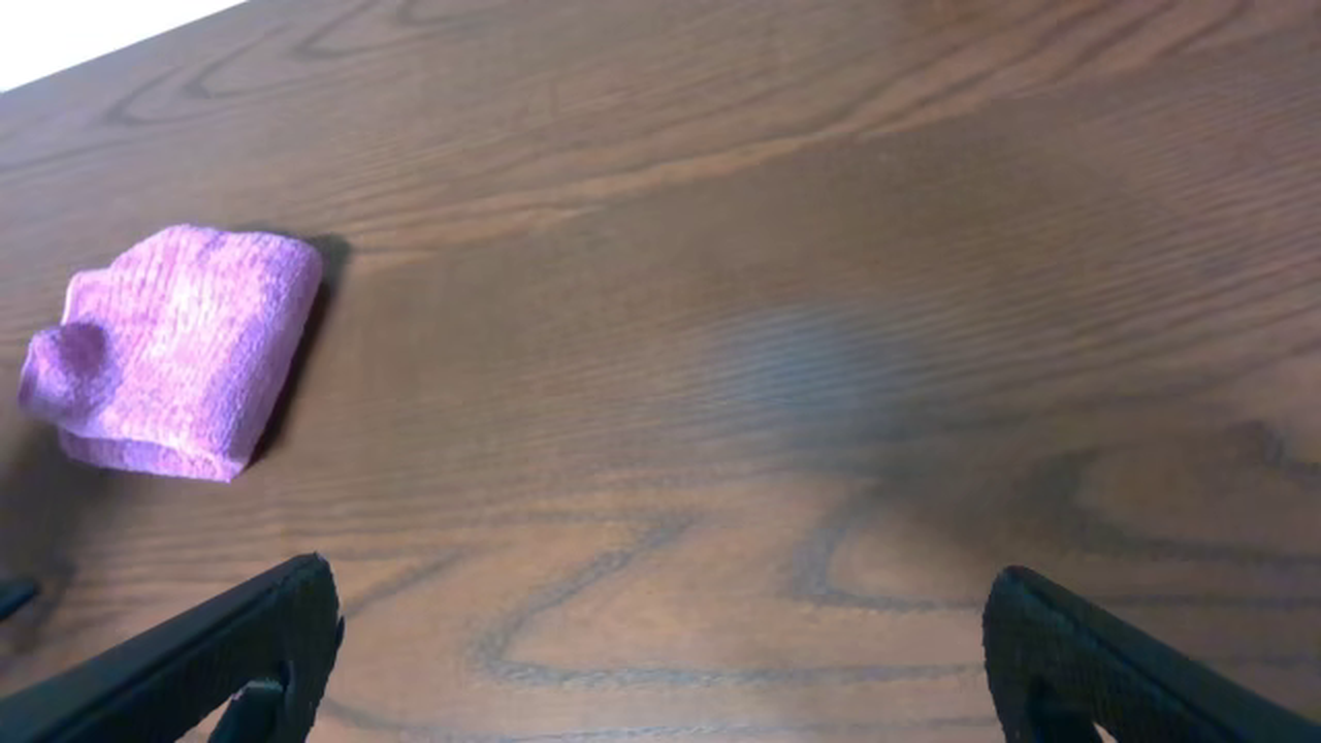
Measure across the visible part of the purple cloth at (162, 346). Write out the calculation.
True size: about 14.4 cm
Edge pixels: (120, 467), (204, 230)
Size in pixels = sqrt((204 - 120)^2 + (467 - 230)^2) = 251 px
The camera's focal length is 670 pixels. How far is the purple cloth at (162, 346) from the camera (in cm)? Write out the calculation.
Depth = focal length * true size / size in pixels = 670 * 14.4 / 251 = 38.4 cm
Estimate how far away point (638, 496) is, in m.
0.301
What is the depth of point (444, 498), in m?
0.327
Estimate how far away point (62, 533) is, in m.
0.385
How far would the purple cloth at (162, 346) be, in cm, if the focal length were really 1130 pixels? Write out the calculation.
Depth = focal length * true size / size in pixels = 1130 * 14.4 / 251 = 64.8 cm
